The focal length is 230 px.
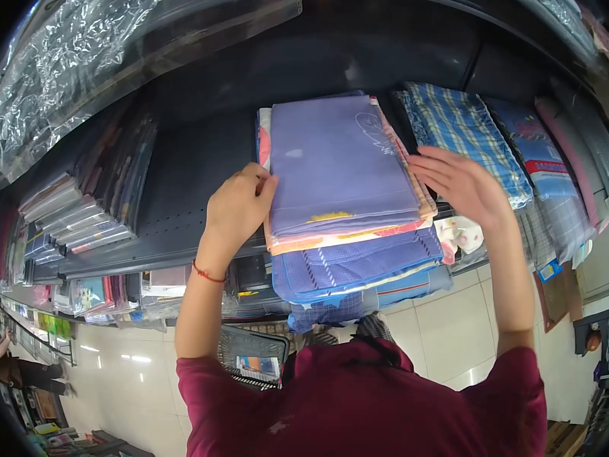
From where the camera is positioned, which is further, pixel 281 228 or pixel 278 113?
pixel 278 113

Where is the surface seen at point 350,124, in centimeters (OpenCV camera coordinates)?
(7.9, -18.1, 37.2)

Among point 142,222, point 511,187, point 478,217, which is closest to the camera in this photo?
point 478,217

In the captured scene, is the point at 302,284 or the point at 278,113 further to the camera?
the point at 278,113

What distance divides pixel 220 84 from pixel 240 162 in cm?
28.6

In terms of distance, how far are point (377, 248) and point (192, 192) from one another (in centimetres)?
34.3

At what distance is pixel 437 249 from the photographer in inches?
10.91

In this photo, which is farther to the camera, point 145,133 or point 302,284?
point 145,133

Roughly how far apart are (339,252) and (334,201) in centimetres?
7.0

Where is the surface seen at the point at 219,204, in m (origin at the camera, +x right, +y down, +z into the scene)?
(-0.103, -0.029, 0.267)

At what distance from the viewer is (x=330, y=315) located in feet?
2.623

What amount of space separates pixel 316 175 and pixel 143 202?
0.365 m

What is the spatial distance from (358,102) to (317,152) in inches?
5.90

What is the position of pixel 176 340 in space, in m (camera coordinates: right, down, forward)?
(-0.191, 0.165, 0.279)

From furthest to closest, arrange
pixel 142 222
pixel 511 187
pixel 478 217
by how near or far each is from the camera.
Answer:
pixel 142 222 → pixel 511 187 → pixel 478 217

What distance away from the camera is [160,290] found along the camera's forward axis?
0.490 meters

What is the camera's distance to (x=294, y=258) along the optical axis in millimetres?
304

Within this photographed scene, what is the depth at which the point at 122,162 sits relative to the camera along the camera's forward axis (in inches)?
12.88

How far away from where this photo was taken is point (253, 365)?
3.141 ft

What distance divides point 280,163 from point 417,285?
38.69 inches

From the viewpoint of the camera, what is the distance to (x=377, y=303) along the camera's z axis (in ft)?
3.432

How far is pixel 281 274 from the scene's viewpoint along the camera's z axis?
29.7 centimetres

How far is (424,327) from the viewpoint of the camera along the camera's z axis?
126.3 centimetres
